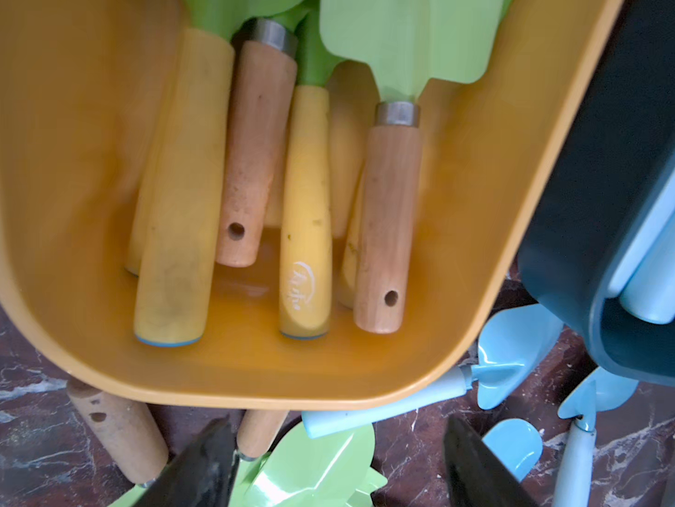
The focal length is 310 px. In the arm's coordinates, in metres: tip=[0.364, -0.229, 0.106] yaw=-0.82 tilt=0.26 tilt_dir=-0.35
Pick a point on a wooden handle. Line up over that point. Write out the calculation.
Wooden handle: pixel (395, 141)
Spot straight below the gripper: (311, 338)
Error right in the picture ≈ 0.036 m
Error up in the picture ≈ 0.078 m
Picture right, in the arm's axes = (cos(yaw), sin(yaw)) = (cos(-0.82), sin(-0.82)) = (0.682, -0.731)
Picture up, in the arm's axes = (-sin(yaw), cos(yaw)) = (0.731, 0.682)
Move = error right × picture right + error up × picture up = 0.036 × (0.682, -0.731) + 0.078 × (0.731, 0.682) = (0.082, 0.027) m
Goal = tip + move = (0.364, -0.229) + (0.082, 0.027) = (0.446, -0.202) m
Length of the move = √(0.082² + 0.027²) = 0.086 m
Lined up to begin with (within 0.02 m)? 0.086 ≥ 0.02, so no
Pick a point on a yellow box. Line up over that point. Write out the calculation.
Yellow box: pixel (62, 49)
Spot straight below the gripper: (311, 338)
Error right in the picture ≈ -0.069 m
Error up in the picture ≈ 0.102 m
Picture right, in the arm's axes = (cos(yaw), sin(yaw)) = (cos(-0.82), sin(-0.82)) = (0.682, -0.731)
Picture up, in the arm's axes = (-sin(yaw), cos(yaw)) = (0.731, 0.682)
Move = error right × picture right + error up × picture up = -0.069 × (0.682, -0.731) + 0.102 × (0.731, 0.682) = (0.028, 0.120) m
Goal = tip + move = (0.364, -0.229) + (0.028, 0.120) = (0.392, -0.109) m
Length of the move = √(0.028² + 0.120²) = 0.123 m
Lined up to begin with (within 0.02 m)? 0.123 ≥ 0.02, so no
